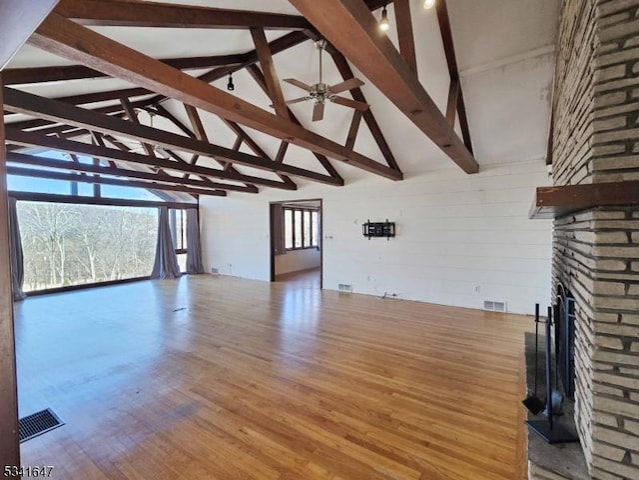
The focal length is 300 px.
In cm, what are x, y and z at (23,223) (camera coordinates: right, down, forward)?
(-683, -38, 693)

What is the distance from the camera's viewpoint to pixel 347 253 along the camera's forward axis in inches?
282

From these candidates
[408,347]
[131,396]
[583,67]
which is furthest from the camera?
[408,347]

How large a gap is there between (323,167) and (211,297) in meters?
3.81

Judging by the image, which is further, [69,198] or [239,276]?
[239,276]

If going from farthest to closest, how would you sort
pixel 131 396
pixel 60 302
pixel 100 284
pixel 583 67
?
pixel 100 284, pixel 60 302, pixel 131 396, pixel 583 67

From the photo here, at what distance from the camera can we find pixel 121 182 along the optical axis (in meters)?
7.79

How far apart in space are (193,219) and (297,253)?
3646mm

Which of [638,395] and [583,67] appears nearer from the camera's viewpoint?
[638,395]

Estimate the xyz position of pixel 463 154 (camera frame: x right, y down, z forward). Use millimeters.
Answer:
(2010, -1189, 4184)

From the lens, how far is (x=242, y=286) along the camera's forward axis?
7.86 m

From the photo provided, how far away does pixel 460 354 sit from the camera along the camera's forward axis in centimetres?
356

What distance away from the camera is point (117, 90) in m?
4.34

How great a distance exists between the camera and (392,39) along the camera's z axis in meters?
3.60

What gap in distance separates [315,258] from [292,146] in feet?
18.1

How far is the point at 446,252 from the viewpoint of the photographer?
19.1 ft

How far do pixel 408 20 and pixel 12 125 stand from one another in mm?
5794

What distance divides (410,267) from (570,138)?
439 centimetres

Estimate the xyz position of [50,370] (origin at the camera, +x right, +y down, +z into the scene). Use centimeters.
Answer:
(-292, 142, 326)

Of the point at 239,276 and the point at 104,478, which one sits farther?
the point at 239,276

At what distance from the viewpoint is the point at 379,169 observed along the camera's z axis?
17.6 ft

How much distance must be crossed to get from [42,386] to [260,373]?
2.09 metres

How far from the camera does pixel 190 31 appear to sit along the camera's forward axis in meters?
3.12
